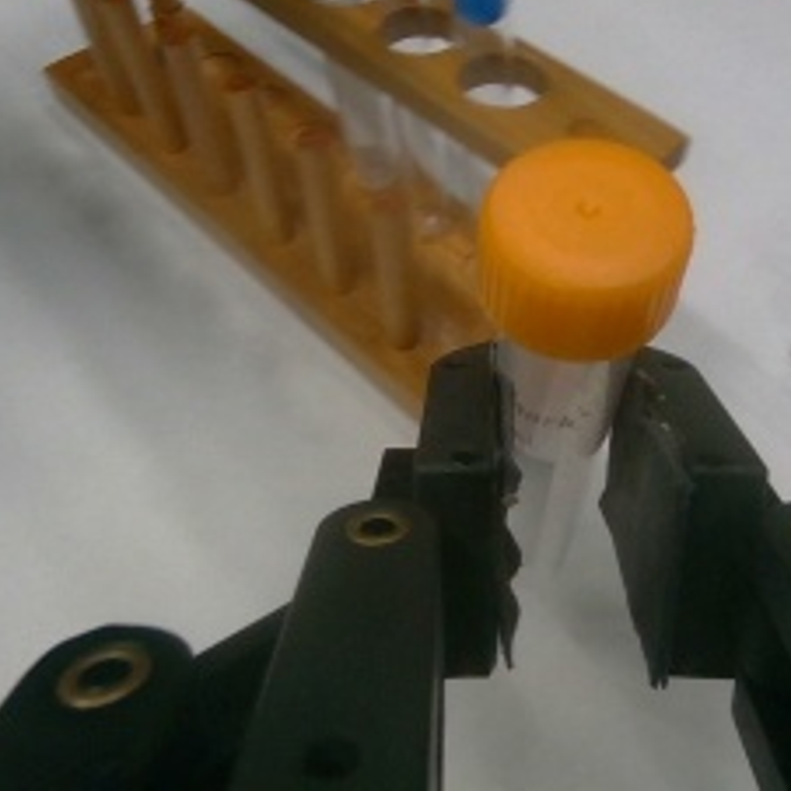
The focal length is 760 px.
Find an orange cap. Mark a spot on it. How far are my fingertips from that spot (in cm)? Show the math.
Where the fingertips would meet: pixel (542, 414), depth ≈ 11.2 cm
Orange cap: pixel (582, 222), depth ≈ 5.9 cm
Forward = object depth − fingertip depth = 5.9 − 11.2 = -5.3 cm
Right of the fingertips ≈ -0.1 cm
Down from the fingertips ≈ -1.8 cm
Distance = √(forward² + right² + down²) = √((-5.3)² + (-0.1)² + (-1.8)²) = 5.6 cm
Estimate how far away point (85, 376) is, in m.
0.234
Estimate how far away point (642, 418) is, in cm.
8.6
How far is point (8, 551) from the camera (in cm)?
20.1
